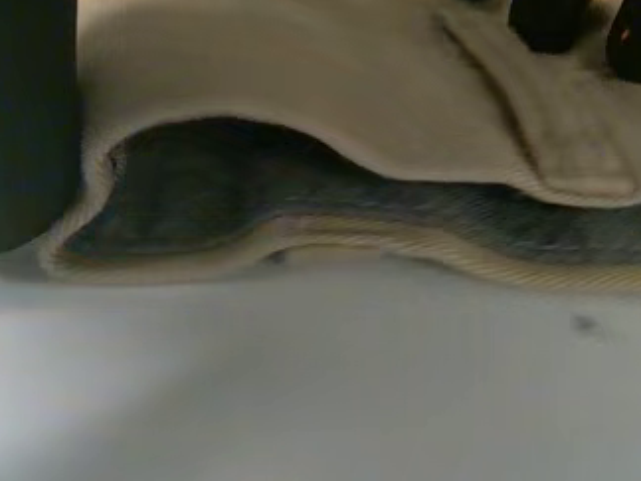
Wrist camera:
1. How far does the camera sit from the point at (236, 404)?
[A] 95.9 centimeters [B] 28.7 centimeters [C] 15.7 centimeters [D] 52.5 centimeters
B
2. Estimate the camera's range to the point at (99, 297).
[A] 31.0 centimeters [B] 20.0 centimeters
A
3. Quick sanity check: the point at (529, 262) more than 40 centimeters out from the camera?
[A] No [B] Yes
A
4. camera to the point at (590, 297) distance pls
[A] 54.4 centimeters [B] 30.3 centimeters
B
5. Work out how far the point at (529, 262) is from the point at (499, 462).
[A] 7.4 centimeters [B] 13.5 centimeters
A
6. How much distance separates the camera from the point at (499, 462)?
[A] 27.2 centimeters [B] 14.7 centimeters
A
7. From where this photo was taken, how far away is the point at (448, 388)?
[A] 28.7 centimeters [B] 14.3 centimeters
A
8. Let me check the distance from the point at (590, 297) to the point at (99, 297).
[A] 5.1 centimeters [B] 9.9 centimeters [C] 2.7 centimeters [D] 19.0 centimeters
D
